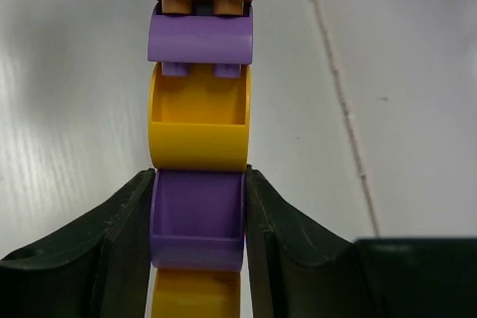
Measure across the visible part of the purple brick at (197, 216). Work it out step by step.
Real size ≈ 3.3 cm
Endpoints: (195, 268), (199, 171)
Size in the image = sqrt((199 - 195)^2 + (268 - 171)^2) = 97 px
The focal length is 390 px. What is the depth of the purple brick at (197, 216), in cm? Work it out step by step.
Distance from the camera = focal length * real size / size in the image = 390 * 3.3 / 97 = 13.3 cm
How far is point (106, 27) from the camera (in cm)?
28.7
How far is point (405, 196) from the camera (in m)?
0.34
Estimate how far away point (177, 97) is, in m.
0.13
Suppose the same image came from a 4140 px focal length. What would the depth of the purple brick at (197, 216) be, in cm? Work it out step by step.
Distance from the camera = focal length * real size / size in the image = 4140 * 3.3 / 97 = 140.8 cm
